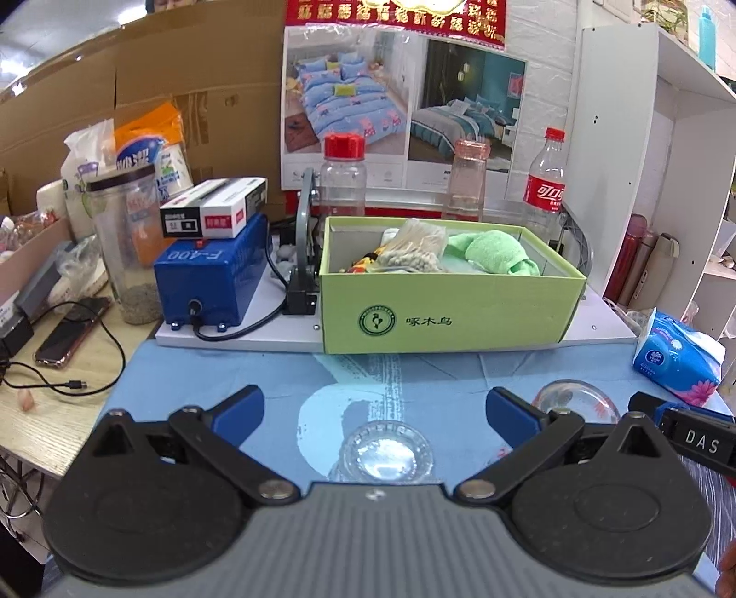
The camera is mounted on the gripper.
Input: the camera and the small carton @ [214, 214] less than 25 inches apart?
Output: yes
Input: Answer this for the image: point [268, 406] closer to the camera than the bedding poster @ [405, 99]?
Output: yes
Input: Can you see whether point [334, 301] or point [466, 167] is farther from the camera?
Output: point [466, 167]
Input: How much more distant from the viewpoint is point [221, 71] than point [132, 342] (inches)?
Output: ~2.5 inches
